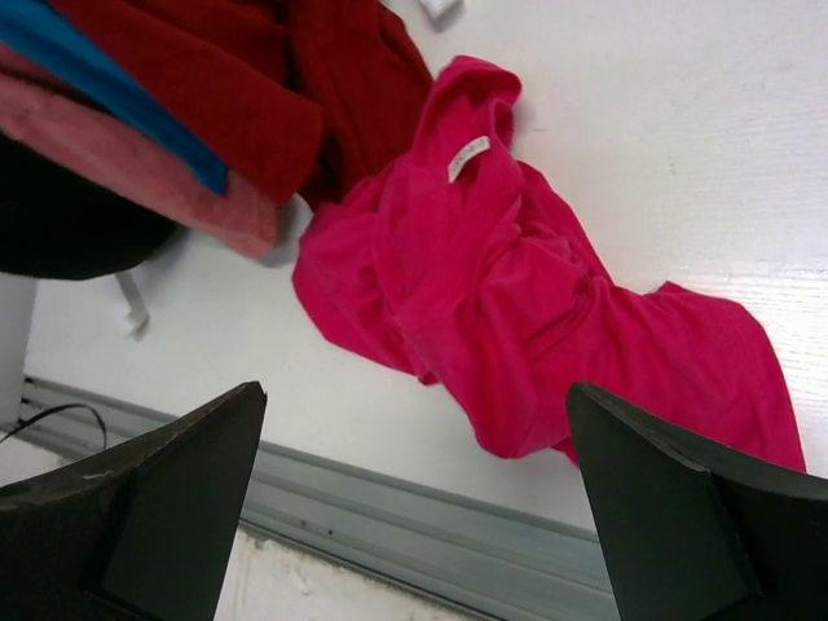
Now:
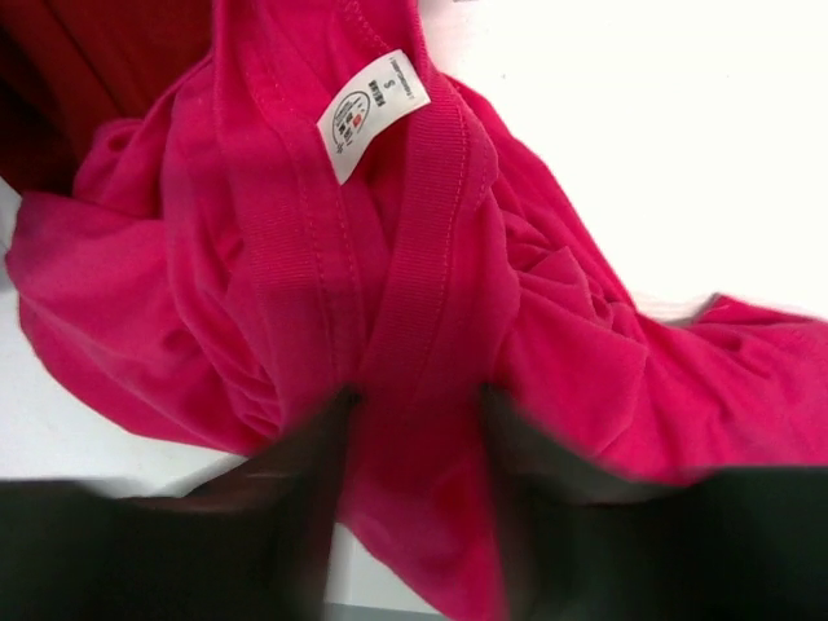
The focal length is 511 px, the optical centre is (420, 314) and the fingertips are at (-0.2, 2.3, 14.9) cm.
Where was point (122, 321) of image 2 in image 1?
[346, 262]
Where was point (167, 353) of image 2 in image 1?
[359, 279]
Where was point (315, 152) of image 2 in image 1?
[444, 175]
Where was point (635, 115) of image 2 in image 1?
[622, 184]
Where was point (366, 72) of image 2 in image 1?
[470, 143]
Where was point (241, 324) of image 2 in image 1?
[397, 247]
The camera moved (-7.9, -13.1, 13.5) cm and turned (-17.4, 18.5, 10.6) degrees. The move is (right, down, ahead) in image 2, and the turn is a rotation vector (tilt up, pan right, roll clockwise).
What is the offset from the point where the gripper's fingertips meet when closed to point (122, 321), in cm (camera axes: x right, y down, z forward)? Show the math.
In image 1: (346, 262)
Lens distortion: small
Corrected for the turn = (346, 262) rotated by (17.4, -18.5, -10.6) degrees = (121, 114)
Parallax in y = 114 - 321 = -207 px
Pixels from centre = 114 - 314 = -200 px
Depth = (focal length * move down - pixels from centre * move ahead) / parallax = (511 * (-13.1) - (-200) * 13.5) / (-207) = (-6694.1 - (-2700)) / (-207) = -3994.1 / (-207) = 19.3 cm
Right of the camera = (x - centre x) * depth / focal length = (122 - 420) * 19.3 / 511 = -11.3 cm
Down from the camera = (y - centre y) * depth / focal length = (321 - 314) * 19.3 / 511 = 0.3 cm
Offset = (right, down, depth) - fingertips = (-11.3, 0.3, 19.3) - (-0.2, 2.3, 14.9) = (-11.1, -2.0, 4.4) cm
Between the fingers? no
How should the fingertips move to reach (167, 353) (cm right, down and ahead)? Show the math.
In image 1: (359, 279)
Lens distortion: small
Corrected for the turn = (359, 279) rotated by (17.4, -18.5, -10.6) degrees = (144, 133)
Parallax in y = 133 - 353 = -220 px
Pixels from centre = 133 - 314 = -181 px
Depth = (focal length * move down - pixels from centre * move ahead) / parallax = (511 * (-13.1) - (-181) * 13.5) / (-220) = (-6694.1 - (-2443.5)) / (-220) = -4250.6 / (-220) = 19.3 cm
Right of the camera = (x - centre x) * depth / focal length = (167 - 420) * 19.3 / 511 = -9.6 cm
Down from the camera = (y - centre y) * depth / focal length = (353 - 314) * 19.3 / 511 = 1.5 cm
Offset = (right, down, depth) - fingertips = (-9.6, 1.5, 19.3) - (-0.2, 2.3, 14.9) = (-9.4, -0.8, 4.4) cm
Between the fingers? no
